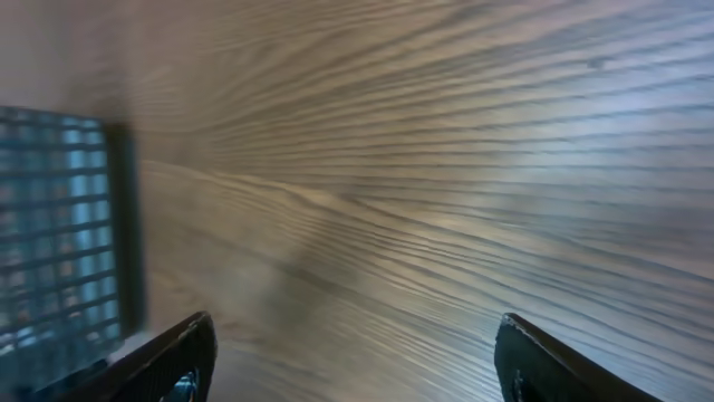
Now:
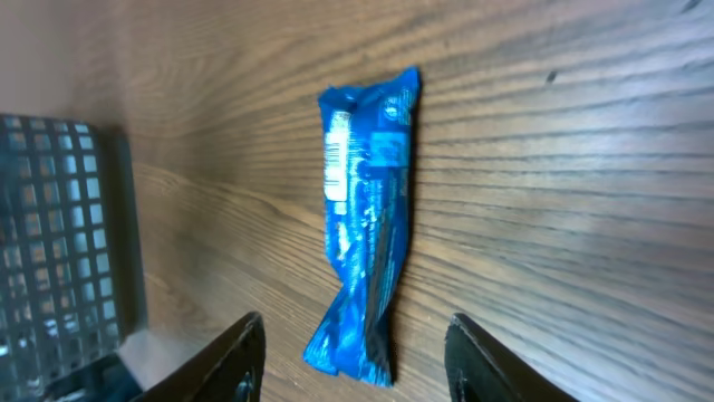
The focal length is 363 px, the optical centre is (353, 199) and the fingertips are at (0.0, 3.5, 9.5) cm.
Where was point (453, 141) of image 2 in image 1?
[498, 125]
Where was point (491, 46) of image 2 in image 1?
[538, 37]
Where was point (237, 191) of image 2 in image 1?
[260, 183]
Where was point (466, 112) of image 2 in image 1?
[512, 98]
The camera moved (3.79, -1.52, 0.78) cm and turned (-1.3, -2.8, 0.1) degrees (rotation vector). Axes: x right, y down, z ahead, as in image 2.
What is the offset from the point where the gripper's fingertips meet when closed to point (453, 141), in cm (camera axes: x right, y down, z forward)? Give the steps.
In image 1: (498, 125)
Lens distortion: small
With the camera's turn undone = (498, 125) rotated by (1.3, 2.8, -0.1) degrees = (520, 114)
Shift in x = 520 - 453 = 67 px
Pixels from centre = 520 - 353 = 167 px
Depth = (focal length · move right - pixels from centre · move ahead) / shift = (363 · 3.79 - 167 · 0.78) / 67 = (1375.77 - 130.26) / 67 = 1245.51 / 67 = 18.6 cm
Right of the camera = (x - centre x) · depth / focal length = (453 - 353) · 18.6 / 363 = 5.1 cm
Down from the camera = (y - centre y) · depth / focal length = (141 - 199) · 18.6 / 363 = -3.0 cm
From the fingertips = (right, down, depth) - fingertips = (5.1, -3.0, 18.6) - (0.0, 3.5, 9.5) = (5.1, -6.5, 9.1) cm
Would closing now pinch that exact spot? no
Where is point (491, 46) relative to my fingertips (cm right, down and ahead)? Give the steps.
In image 1: (538, 37)
Lens distortion: small
With the camera's turn undone = (538, 37) rotated by (1.3, 2.8, -0.1) degrees = (563, 22)
Shift in x = 563 - 491 = 72 px
Pixels from centre = 563 - 353 = 210 px
Depth = (focal length · move right - pixels from centre · move ahead) / shift = (363 · 3.79 - 210 · 0.78) / 72 = (1375.77 - 163.8) / 72 = 1211.97 / 72 = 16.8 cm
Right of the camera = (x - centre x) · depth / focal length = (491 - 353) · 16.8 / 363 = 6.4 cm
Down from the camera = (y - centre y) · depth / focal length = (46 - 199) · 16.8 / 363 = -7.1 cm
From the fingertips = (right, down, depth) - fingertips = (6.4, -7.1, 16.8) - (0.0, 3.5, 9.5) = (6.4, -10.6, 7.3) cm
Would closing now pinch that exact spot? no
